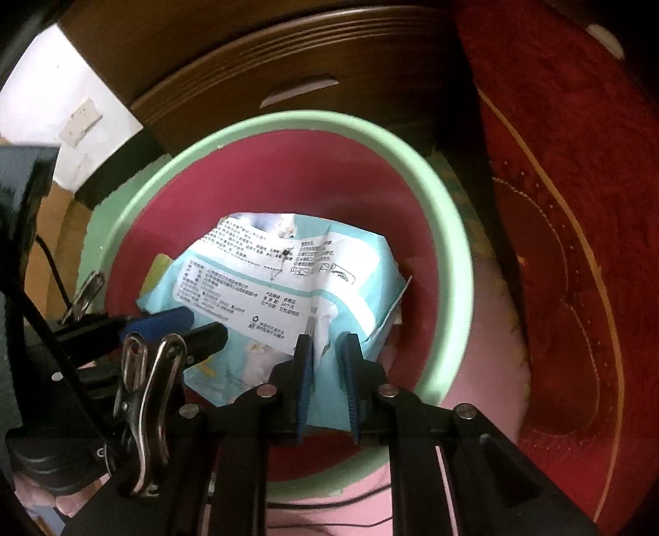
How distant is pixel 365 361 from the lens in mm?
98

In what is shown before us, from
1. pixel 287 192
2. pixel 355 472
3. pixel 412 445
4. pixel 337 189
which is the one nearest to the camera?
pixel 412 445

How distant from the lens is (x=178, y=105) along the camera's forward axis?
210 millimetres

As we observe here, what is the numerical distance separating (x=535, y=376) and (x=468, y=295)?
33.0 cm

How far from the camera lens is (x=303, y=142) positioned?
0.16 metres

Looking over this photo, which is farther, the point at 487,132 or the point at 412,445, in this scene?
the point at 487,132

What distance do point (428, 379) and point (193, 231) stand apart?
222mm

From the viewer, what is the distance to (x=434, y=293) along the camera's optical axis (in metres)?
0.11

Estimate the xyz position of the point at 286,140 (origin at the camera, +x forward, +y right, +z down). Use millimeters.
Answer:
(162, -32, -95)

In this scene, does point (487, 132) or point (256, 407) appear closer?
point (256, 407)

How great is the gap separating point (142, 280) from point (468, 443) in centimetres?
23.9

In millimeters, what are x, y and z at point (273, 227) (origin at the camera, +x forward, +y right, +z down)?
(196, -46, -36)

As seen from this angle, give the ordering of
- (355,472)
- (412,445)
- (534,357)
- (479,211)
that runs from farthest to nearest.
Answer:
(479,211) → (534,357) → (355,472) → (412,445)

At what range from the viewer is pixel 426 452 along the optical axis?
0.169 feet

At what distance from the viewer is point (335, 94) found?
0.866 ft

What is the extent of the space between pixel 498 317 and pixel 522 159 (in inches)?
9.22

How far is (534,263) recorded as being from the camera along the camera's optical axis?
22.2cm

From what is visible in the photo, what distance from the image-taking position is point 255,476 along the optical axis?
0.147 feet

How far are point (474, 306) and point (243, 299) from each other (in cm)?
31.6

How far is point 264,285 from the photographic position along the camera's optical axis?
175 millimetres

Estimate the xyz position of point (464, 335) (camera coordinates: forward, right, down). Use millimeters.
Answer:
(85, 51, 24)

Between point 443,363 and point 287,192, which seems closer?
point 443,363

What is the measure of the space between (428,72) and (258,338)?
0.37 metres
